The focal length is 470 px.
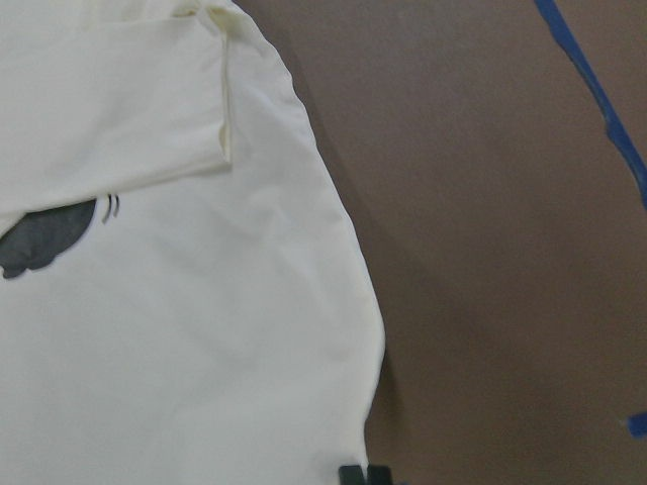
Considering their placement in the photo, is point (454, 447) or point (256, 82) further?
point (256, 82)

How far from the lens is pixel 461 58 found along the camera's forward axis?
11.38 inches

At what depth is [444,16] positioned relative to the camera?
29.7 centimetres

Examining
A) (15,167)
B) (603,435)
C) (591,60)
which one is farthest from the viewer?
(15,167)

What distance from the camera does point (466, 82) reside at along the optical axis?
286 mm

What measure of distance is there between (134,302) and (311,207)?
0.135m

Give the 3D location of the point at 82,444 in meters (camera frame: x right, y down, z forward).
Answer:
(-0.157, 0.132, 0.301)

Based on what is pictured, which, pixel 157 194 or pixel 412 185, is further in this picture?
pixel 157 194

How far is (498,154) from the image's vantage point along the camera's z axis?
0.895 feet

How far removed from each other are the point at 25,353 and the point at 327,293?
22.6cm

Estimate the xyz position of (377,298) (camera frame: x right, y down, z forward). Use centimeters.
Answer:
(3.1, 3.4, 27.6)

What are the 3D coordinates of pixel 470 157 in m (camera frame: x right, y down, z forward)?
(0.086, -0.050, 0.277)

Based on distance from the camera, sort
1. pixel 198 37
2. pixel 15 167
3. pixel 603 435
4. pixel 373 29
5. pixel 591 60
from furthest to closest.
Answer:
pixel 15 167
pixel 198 37
pixel 373 29
pixel 591 60
pixel 603 435

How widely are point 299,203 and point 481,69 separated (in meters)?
0.138

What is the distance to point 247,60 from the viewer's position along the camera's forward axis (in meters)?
0.321

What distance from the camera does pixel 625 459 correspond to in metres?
0.230

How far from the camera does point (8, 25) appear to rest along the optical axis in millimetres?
380

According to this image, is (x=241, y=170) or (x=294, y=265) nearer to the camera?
(x=294, y=265)

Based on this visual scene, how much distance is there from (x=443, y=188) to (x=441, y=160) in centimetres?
1.8

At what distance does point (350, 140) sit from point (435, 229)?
7.9cm

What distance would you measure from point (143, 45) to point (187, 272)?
6.72 inches

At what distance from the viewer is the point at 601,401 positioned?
0.776ft

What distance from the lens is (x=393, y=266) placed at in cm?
27.7
